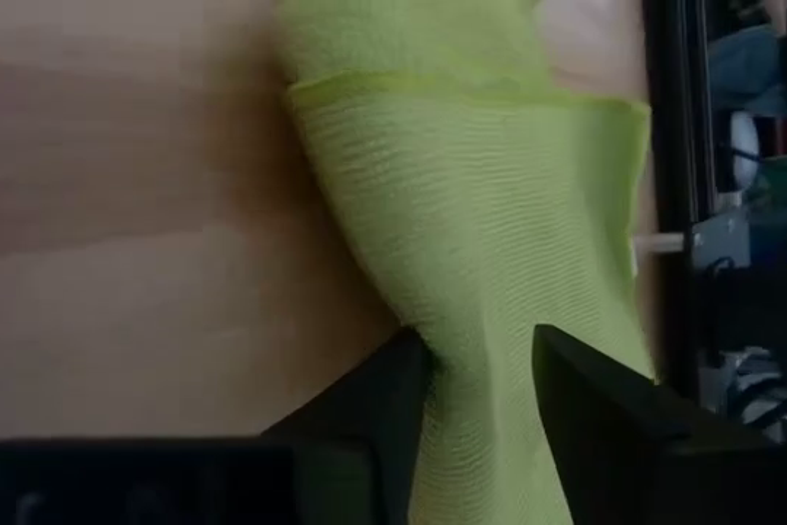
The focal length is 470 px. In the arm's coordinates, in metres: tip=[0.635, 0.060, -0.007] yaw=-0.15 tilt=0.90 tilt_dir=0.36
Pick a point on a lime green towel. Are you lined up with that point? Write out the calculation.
Lime green towel: pixel (480, 350)
Spot straight below the gripper: (475, 348)
Error right in the picture ≈ 0.002 m
Error up in the picture ≈ -0.001 m
Picture right, in the arm's axes = (cos(yaw), sin(yaw)) = (cos(-0.15), sin(-0.15)) = (0.989, -0.149)
Picture up, in the arm's axes = (-sin(yaw), cos(yaw)) = (0.149, 0.989)
Move = error right * picture right + error up * picture up = 0.002 * (0.989, -0.149) + (-0.001) * (0.149, 0.989) = (0.002, -0.001) m
Goal = tip + move = (0.635, 0.060) + (0.002, -0.001) = (0.637, 0.059) m
Distance to move = sqrt(0.002^2 + (-0.001)^2) = 0.002 m
Lined up (within 0.02 m)? 0.002 < 0.02, so yes
